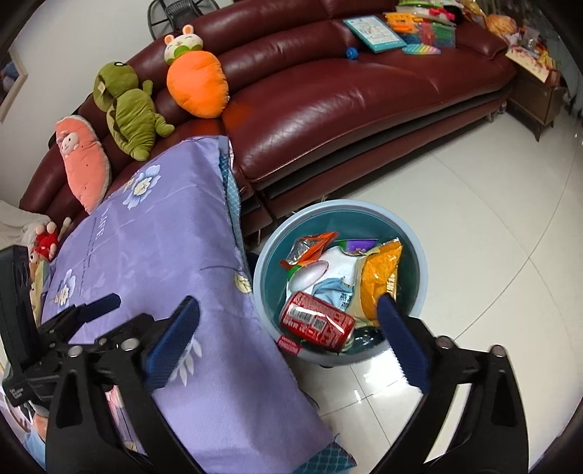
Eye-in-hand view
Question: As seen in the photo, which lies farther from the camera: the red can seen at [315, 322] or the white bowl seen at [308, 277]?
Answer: white bowl

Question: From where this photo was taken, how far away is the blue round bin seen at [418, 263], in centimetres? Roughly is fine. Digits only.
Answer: 25

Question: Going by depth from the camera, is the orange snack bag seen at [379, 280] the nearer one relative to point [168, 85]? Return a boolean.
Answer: True

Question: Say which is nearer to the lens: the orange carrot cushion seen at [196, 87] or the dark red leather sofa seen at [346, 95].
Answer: dark red leather sofa

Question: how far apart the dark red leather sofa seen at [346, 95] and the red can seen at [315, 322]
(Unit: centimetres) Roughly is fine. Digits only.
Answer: 58

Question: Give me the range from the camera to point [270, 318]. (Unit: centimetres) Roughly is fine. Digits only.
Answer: 28

